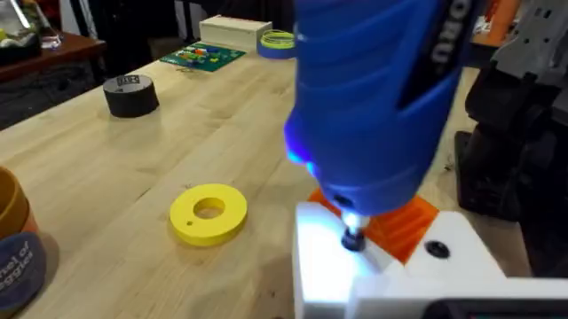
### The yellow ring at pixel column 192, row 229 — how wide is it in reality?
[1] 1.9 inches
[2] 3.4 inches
[2] 3.4 inches

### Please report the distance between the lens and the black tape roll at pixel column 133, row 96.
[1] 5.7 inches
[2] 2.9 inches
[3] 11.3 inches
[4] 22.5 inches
[4] 22.5 inches

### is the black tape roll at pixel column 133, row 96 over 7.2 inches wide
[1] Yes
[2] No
[2] No

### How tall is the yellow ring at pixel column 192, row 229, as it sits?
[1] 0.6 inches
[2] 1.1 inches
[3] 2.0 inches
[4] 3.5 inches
[1] 0.6 inches

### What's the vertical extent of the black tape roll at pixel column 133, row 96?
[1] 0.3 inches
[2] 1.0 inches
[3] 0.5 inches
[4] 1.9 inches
[4] 1.9 inches

